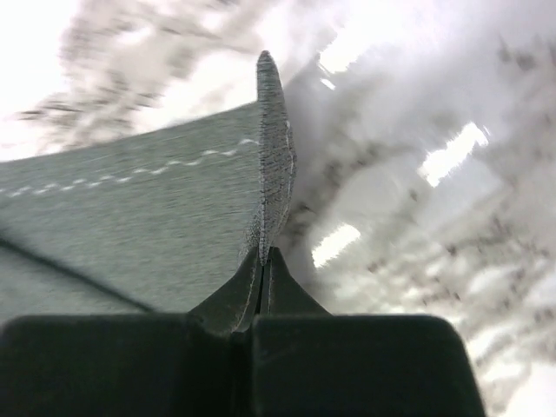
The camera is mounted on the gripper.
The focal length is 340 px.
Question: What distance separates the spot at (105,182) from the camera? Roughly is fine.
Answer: 0.21 m

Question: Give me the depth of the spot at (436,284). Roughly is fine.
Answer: 0.18 m

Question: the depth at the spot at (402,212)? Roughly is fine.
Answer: 0.18 m

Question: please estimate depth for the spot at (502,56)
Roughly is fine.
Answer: 0.14 m

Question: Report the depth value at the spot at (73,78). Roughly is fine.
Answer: 0.19 m

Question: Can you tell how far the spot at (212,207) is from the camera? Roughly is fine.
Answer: 0.20 m

